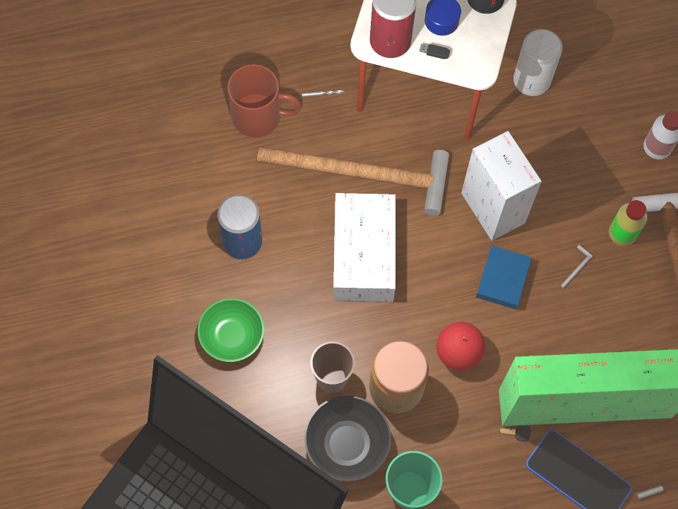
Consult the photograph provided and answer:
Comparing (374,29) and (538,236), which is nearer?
(374,29)

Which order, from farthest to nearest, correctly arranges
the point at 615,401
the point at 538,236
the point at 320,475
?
the point at 538,236 → the point at 615,401 → the point at 320,475

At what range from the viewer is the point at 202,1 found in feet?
7.556

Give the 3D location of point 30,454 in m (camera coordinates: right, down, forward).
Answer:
(-0.482, 0.311, 2.007)

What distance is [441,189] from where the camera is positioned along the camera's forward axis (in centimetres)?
215.4

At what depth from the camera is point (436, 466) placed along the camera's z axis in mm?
1926

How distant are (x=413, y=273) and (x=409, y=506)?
407mm

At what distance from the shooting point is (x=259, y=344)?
6.709 feet

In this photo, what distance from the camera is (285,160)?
85.39 inches

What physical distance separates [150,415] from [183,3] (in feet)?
2.501

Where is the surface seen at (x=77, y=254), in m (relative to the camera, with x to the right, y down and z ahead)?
(-0.432, 0.001, 2.127)

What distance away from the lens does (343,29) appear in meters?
2.288

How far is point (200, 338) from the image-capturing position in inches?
80.69

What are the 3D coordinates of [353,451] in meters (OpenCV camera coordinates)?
(0.023, 0.308, 2.013)

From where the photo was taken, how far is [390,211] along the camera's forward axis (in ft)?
6.862

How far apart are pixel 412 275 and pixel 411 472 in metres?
0.328

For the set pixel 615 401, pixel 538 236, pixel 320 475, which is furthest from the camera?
pixel 538 236

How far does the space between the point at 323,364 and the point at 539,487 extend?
1.272 feet

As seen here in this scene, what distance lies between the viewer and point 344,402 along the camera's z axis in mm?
2014

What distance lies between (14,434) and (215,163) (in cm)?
55.6

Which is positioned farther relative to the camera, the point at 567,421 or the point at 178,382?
the point at 567,421

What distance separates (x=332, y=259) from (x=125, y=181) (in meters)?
0.376

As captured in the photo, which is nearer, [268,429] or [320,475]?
[320,475]
